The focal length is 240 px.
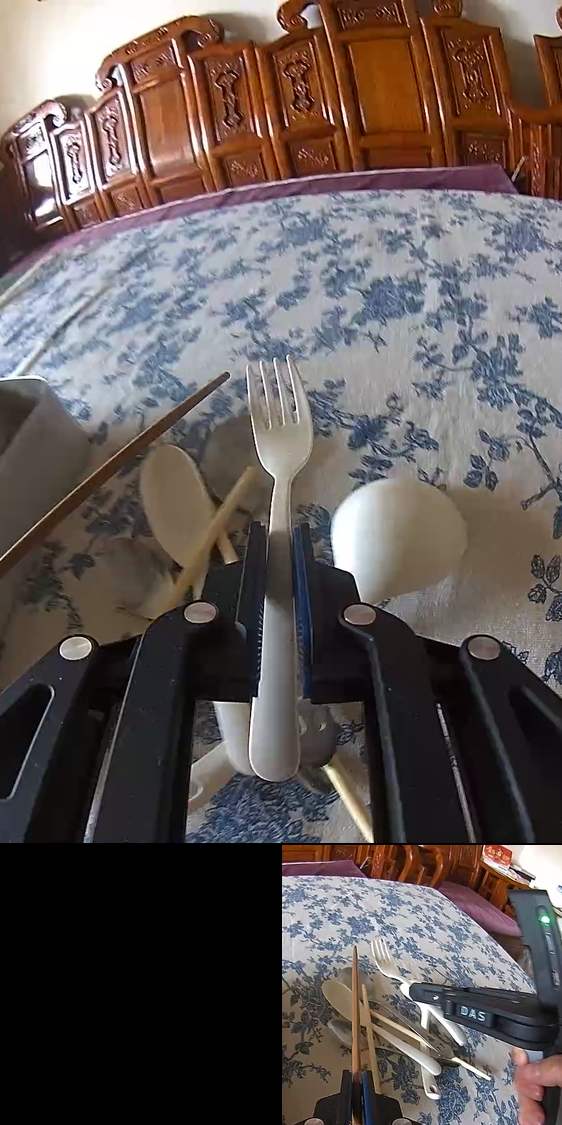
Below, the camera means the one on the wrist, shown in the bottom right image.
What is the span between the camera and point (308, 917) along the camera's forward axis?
0.375 m

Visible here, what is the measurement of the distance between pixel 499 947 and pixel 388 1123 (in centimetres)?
55.7

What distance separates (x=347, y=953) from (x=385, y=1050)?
16.6 cm

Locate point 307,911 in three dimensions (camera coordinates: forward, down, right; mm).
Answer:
(390, -142, -201)

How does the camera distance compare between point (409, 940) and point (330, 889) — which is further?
point (330, 889)

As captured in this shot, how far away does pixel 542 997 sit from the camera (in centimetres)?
14.0

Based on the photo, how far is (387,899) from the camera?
54.6 centimetres

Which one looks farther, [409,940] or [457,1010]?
[409,940]

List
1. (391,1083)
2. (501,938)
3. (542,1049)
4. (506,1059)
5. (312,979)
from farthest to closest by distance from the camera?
1. (501,938)
2. (506,1059)
3. (312,979)
4. (391,1083)
5. (542,1049)

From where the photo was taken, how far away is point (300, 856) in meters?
0.969

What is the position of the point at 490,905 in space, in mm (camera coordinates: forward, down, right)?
(1277, -448, 408)

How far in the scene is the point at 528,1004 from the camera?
14.5 cm

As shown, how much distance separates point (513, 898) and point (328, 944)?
0.273m

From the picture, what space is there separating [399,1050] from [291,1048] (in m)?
0.110

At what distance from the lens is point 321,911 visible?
1.324 feet

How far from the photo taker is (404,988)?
11.72 inches

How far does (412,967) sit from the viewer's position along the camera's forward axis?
1.186 feet

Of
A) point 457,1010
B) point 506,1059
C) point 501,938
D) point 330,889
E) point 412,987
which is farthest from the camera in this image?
point 501,938

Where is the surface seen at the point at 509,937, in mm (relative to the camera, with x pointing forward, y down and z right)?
(1167, -246, 461)

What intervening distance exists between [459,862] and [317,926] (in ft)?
4.476

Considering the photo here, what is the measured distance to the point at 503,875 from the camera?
1.341 m

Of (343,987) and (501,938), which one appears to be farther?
(501,938)

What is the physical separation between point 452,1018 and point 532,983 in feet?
1.383
